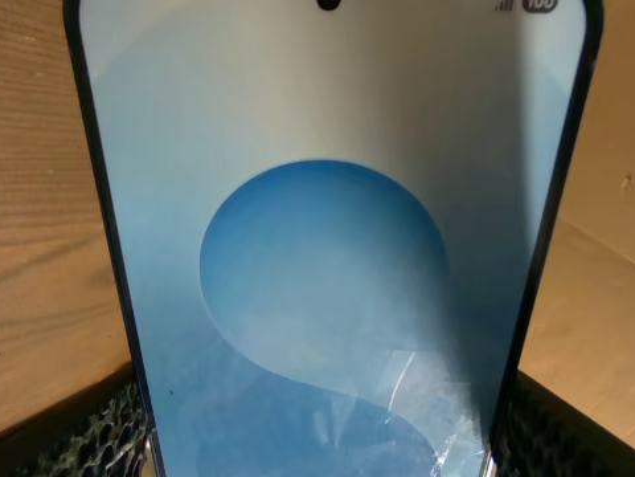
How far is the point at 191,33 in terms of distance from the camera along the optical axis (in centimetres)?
6.5

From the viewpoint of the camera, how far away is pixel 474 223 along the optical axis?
0.243 feet

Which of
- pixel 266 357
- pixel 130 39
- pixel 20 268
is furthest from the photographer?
pixel 20 268

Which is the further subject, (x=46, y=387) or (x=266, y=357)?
(x=46, y=387)

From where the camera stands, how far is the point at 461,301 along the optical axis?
8.0cm

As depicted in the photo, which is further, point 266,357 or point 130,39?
point 266,357

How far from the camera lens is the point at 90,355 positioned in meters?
0.40

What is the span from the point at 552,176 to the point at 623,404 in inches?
37.26

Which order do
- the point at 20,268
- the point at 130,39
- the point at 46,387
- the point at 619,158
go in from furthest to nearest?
the point at 619,158 → the point at 46,387 → the point at 20,268 → the point at 130,39

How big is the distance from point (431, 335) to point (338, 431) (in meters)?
0.03

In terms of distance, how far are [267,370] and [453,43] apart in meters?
0.07

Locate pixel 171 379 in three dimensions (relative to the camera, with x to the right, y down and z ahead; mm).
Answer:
(-31, 30, 91)

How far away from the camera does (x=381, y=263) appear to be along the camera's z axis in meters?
0.08

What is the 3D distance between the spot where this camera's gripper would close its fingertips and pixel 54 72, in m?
0.21

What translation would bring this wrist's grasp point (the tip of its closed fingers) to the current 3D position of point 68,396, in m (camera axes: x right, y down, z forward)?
(-0.242, 0.119, 0.320)

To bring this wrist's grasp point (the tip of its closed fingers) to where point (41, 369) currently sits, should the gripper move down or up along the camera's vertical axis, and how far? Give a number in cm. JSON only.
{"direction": "down", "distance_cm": 7.4}

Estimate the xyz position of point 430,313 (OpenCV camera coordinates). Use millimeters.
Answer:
(22, 14, 81)

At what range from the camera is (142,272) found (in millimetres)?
82

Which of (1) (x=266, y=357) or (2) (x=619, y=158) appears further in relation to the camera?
(2) (x=619, y=158)

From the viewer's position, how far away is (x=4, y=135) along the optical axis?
8.40 inches

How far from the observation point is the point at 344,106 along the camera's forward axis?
0.07m

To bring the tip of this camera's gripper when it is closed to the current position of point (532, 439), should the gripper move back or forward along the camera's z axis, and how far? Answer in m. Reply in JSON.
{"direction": "back", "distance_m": 0.018}

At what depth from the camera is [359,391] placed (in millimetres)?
90

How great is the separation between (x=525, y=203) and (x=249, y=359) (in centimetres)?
6.0

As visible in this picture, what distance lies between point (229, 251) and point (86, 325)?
0.35 m

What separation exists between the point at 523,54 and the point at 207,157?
5.2 cm

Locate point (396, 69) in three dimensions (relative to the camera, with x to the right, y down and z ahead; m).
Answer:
(0.012, -0.026, 0.066)
